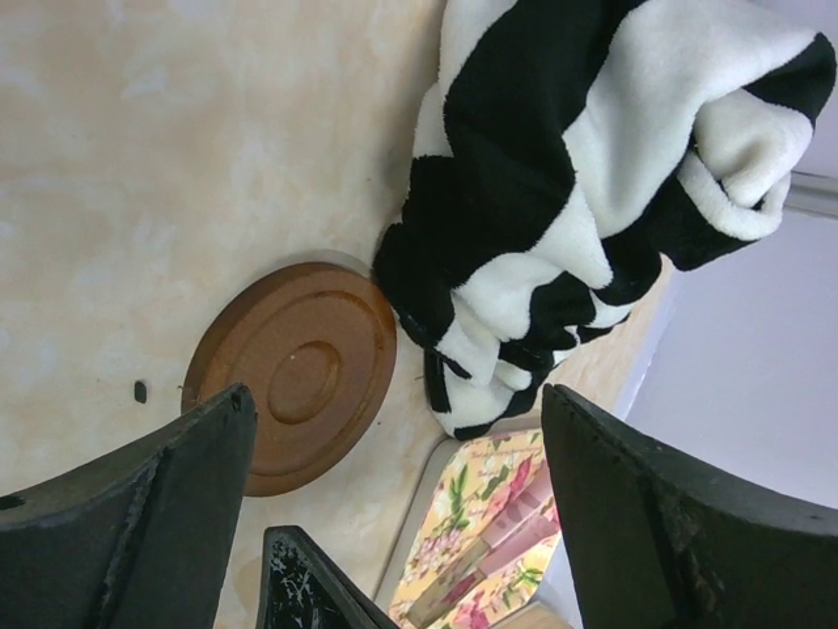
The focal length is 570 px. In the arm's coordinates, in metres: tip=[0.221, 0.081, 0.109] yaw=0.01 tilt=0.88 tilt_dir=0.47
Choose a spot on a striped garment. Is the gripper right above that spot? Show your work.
Striped garment: pixel (616, 118)
Spot straight below the gripper: (200, 278)
Offset right in the picture ≈ 0.150 m
Offset up in the picture ≈ 0.046 m
Picture right, in the arm's axes = (cos(yaw), sin(yaw)) = (cos(0.01), sin(0.01)) = (1.000, 0.010)
Picture up, in the arm's axes = (-sin(yaw), cos(yaw)) = (-0.010, 1.000)
Move = offset right * picture right + offset up * picture up = 0.150 * (1.000, 0.010) + 0.046 * (-0.010, 1.000) = (0.150, 0.048) m
Target = tip + move = (0.221, 0.081) + (0.150, 0.048) = (0.371, 0.129) m
Distance to move = sqrt(0.150^2 + 0.048^2) = 0.157 m
Lined up (within 0.02 m)? 0.157 >= 0.02, so no
